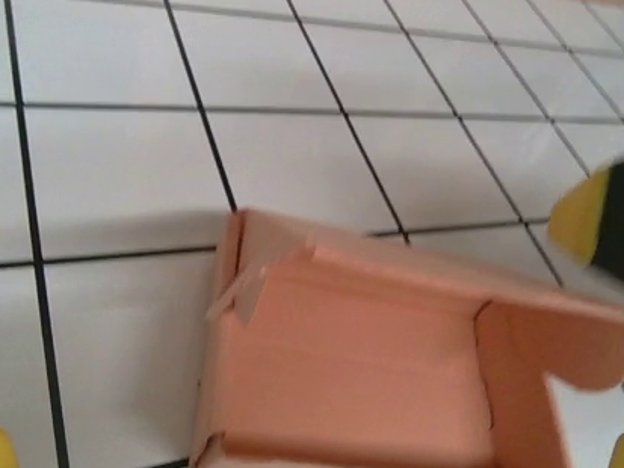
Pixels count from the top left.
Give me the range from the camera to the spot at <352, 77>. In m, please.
Around 0.434 meters
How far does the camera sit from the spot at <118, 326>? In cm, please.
Around 25.9 centimeters
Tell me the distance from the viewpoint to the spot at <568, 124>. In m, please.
Around 0.506 meters
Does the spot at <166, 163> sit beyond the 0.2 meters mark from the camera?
Yes
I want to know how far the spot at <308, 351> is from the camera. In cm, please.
Around 28.4 centimeters
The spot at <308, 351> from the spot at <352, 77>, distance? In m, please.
Around 0.228 meters
